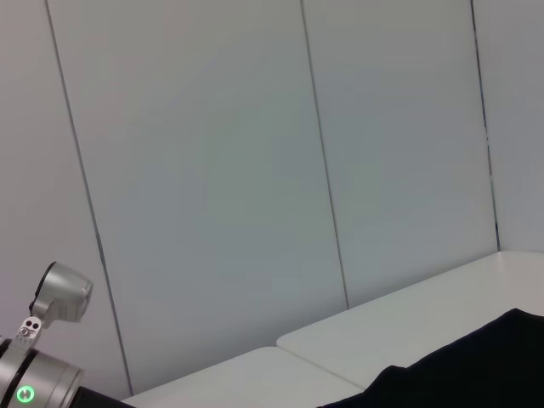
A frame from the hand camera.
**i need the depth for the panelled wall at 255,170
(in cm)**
Around 83.9 centimeters

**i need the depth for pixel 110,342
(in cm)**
Around 75.6 centimeters

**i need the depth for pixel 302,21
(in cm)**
Around 85.8 centimeters

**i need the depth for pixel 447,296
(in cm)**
Around 89.1 centimeters

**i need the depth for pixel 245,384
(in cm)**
Around 68.1 centimeters

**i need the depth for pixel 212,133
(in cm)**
Around 80.2 centimeters

